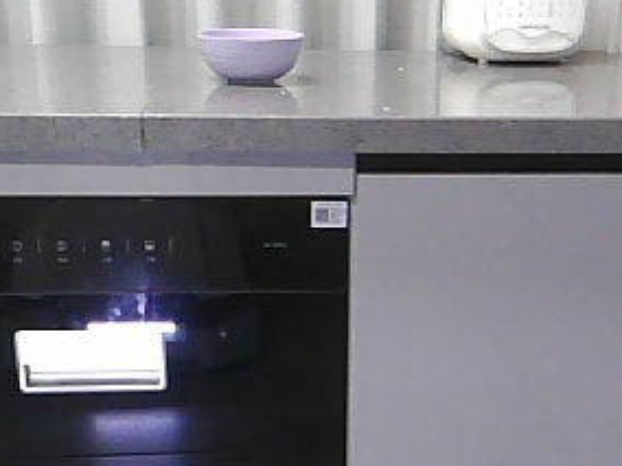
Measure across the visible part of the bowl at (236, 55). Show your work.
True span ≈ 11.6 cm
Edge pixels: (202, 55), (296, 55)
Span in the image = 296 − 202 = 94 px
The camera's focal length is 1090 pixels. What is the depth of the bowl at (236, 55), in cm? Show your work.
Distance from the camera = focal length × true span ÷ span in the image = 1090 × 11.6 ÷ 94 = 134.5 cm
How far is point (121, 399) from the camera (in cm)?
124.2
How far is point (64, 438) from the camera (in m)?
1.25
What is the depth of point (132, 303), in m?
1.20
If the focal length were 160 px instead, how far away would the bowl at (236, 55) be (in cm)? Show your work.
Distance from the camera = focal length × true span ÷ span in the image = 160 × 11.6 ÷ 94 = 19.7 cm
